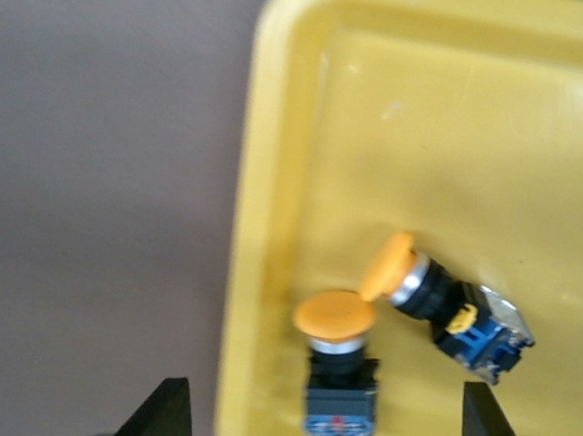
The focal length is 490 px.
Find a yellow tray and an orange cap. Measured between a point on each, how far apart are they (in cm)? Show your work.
Yellow tray: at (562, 145), depth: about 22.7 cm
Orange cap: at (394, 262), depth: about 22.1 cm
Difference in the image plane: about 9.6 cm
Depth difference = 22.7 - 22.1 = 0.6 cm
Distance = sqrt(difference in the image plane^2 + depth difference^2) = sqrt(9.6^2 + 0.6^2) = 9.6 cm
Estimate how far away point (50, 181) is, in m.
0.254
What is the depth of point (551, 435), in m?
0.268
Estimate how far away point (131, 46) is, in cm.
23.2
